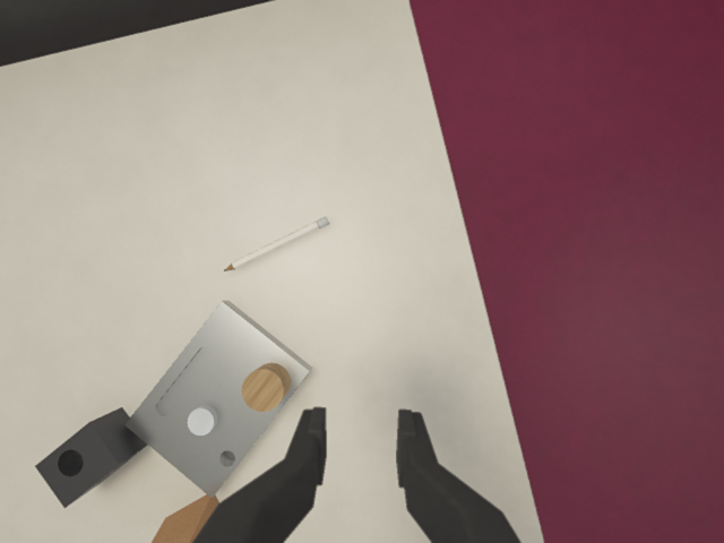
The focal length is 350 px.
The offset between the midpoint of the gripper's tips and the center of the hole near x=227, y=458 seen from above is 0.202 m.
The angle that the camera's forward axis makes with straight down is 4°.
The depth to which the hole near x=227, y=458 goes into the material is 0.014 m.
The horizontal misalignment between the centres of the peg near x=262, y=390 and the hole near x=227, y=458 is 0.098 m.
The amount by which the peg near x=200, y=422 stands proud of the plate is 0.010 m.
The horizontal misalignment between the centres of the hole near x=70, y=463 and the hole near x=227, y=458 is 0.154 m.
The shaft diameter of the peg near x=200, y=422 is 0.030 m.
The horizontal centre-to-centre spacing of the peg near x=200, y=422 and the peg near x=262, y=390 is 0.086 m.
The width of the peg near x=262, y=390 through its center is 0.044 m.
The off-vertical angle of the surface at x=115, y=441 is 0°.
